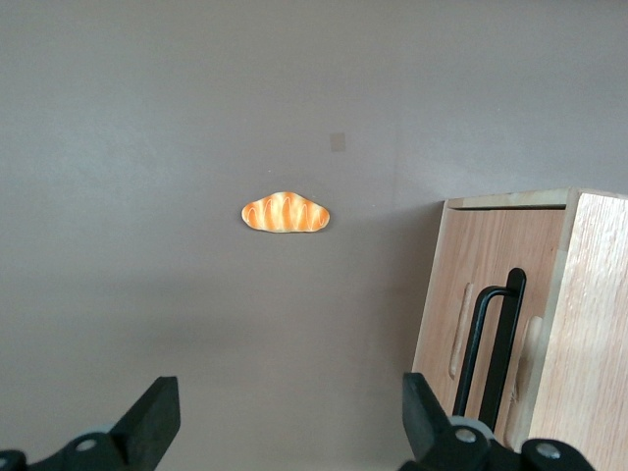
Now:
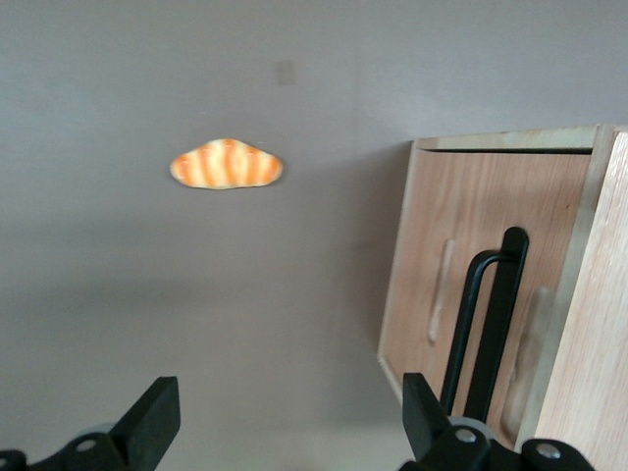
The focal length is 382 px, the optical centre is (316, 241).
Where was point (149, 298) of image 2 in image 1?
[209, 321]
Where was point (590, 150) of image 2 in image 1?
[564, 206]
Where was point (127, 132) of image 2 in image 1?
[209, 183]
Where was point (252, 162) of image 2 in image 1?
[306, 211]
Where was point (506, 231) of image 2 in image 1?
[510, 271]
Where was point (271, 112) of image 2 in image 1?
[324, 172]
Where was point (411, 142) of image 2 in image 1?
[443, 202]
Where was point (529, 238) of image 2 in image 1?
[526, 277]
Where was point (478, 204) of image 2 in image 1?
[491, 251]
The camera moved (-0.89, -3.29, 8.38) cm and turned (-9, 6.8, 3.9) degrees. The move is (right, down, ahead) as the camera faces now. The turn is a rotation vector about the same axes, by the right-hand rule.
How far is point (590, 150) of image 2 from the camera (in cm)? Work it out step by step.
Same point in image 1: (564, 206)
Lens distortion: small
With the camera's turn undone = (564, 206) rotated by (9, -6.8, -3.9) degrees = (505, 134)
Parallax in x = 505 - 590 = -85 px
Pixels from centre = 505 - 316 = 189 px
Depth = (focal length * move right - pixels from centre * move ahead) / parallax = (382 * (-0.89) - 189 * 8.38) / (-85) = (-339.98 - 1583.82) / (-85) = -1923.8 / (-85) = 22.6 cm
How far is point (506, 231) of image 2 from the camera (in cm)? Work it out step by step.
Same point in image 1: (510, 271)
Lens distortion: small
With the camera's turn undone = (510, 271) rotated by (9, -6.8, -3.9) degrees = (456, 200)
Parallax in x = 456 - 506 = -50 px
Pixels from centre = 456 - 316 = 140 px
Depth = (focal length * move right - pixels from centre * move ahead) / parallax = (382 * (-0.89) - 140 * 8.38) / (-50) = (-339.98 - 1173.2) / (-50) = -1513.18 / (-50) = 30.3 cm
